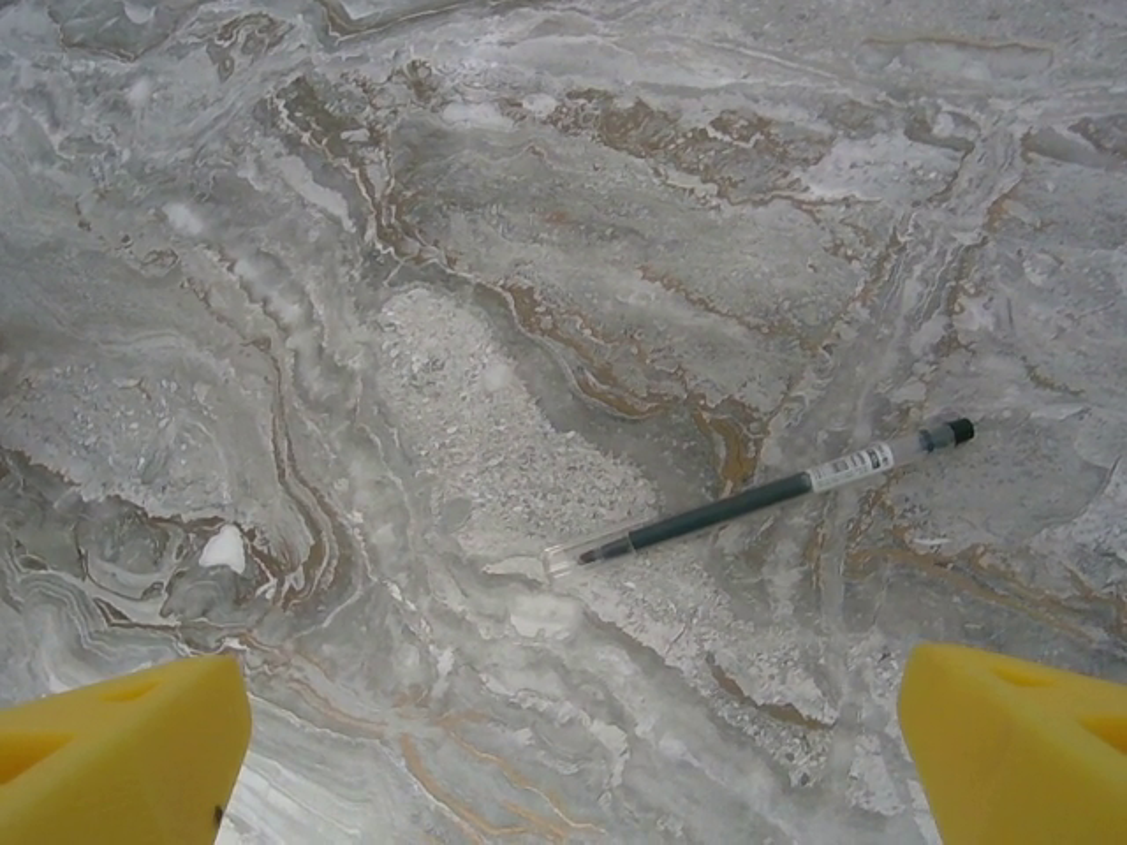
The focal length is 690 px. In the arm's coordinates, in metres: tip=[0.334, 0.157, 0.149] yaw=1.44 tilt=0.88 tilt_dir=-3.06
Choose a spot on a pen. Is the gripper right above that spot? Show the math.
Pen: at (758, 504)
Where the gripper would land: (679, 705)
Offset right in the picture ≈ 0.031 m
Offset up in the picture ≈ 0.059 m
Picture right, in the arm's axes = (cos(yaw), sin(yaw)) = (cos(1.44), sin(1.44)) = (0.130, 0.991)
Picture up, in the arm's axes = (-sin(yaw), cos(yaw)) = (-0.991, 0.130)
Move = offset right * picture right + offset up * picture up = 0.031 * (0.130, 0.991) + 0.059 * (-0.991, 0.130) = (-0.054, 0.038) m
Target = tip + move = (0.334, 0.157) + (-0.054, 0.038) = (0.280, 0.195) m
Length of the move = sqrt((-0.054)^2 + 0.038^2) = 0.066 m
Lined up (within 0.02 m)? 0.066 >= 0.02, so no
